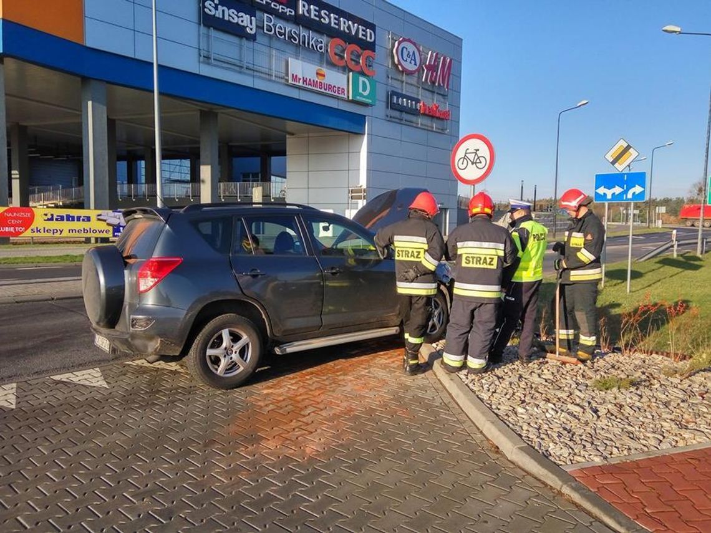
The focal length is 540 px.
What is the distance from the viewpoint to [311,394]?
4.96 meters

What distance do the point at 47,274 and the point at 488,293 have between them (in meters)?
13.2

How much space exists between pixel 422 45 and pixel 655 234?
3346 centimetres

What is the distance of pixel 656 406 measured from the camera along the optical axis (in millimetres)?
4500

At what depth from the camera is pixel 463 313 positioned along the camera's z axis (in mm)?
5270

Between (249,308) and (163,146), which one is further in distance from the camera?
(163,146)

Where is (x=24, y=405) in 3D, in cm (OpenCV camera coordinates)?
(-289, 121, 467)

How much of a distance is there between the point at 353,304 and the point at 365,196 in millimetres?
17980

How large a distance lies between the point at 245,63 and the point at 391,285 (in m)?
21.6

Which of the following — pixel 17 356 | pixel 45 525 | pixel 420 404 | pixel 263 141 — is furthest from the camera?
pixel 263 141

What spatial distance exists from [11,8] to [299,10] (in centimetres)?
1263

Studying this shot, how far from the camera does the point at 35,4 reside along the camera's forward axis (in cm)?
1842

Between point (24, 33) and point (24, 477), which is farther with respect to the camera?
point (24, 33)

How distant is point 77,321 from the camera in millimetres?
8312

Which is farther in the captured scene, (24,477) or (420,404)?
(420,404)

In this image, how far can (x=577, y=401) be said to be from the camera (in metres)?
4.57

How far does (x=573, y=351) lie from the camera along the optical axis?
620 cm

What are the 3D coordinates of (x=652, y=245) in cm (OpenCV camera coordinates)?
(1831, -131, 3303)

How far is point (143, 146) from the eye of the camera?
44.3m

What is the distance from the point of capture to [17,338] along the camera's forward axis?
7.11 metres

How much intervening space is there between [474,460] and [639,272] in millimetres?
13888

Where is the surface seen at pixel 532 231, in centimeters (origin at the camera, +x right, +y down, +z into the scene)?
(190, -37, 575)

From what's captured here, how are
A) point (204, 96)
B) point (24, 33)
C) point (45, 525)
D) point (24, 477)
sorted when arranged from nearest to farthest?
point (45, 525), point (24, 477), point (24, 33), point (204, 96)
